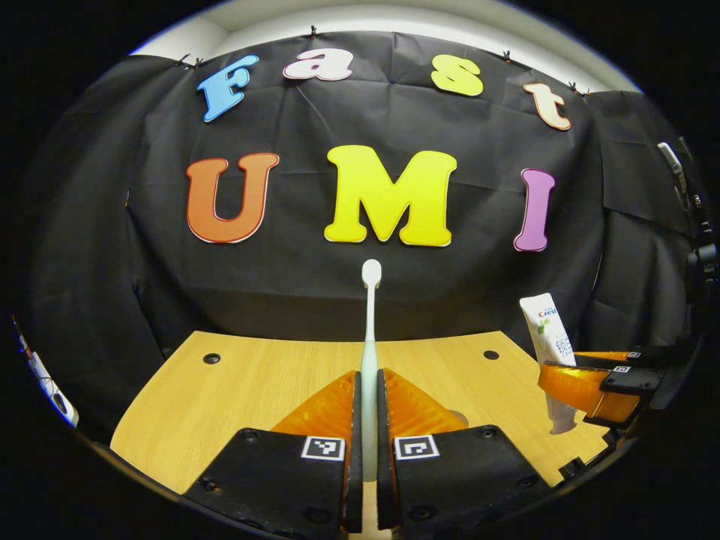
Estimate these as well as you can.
Query: camera to point (393, 163) distance pls
A. 110.3 cm B. 15.1 cm C. 56.8 cm D. 29.3 cm
Result: C. 56.8 cm
Query: Depth estimate for point (247, 435), please.
A. 5.4 cm B. 2.9 cm C. 0.8 cm D. 1.6 cm
Result: A. 5.4 cm
Query: Depth of point (437, 426) from the viewer?
A. 1.6 cm B. 3.3 cm C. 6.7 cm
Result: C. 6.7 cm
Query: Which is closer: point (245, 217), point (464, 394)?
A. point (464, 394) B. point (245, 217)
Result: A. point (464, 394)
Query: Could you estimate how far point (343, 194) is from the camera?
A. 58.6 cm B. 90.5 cm
Result: A. 58.6 cm
Query: Give me the depth of point (257, 285).
A. 60.7 cm B. 24.9 cm C. 15.9 cm D. 38.9 cm
Result: A. 60.7 cm
Query: How far is point (464, 394) located from point (393, 163)?
A. 31.4 cm B. 66.8 cm C. 97.5 cm D. 45.8 cm
Result: B. 66.8 cm
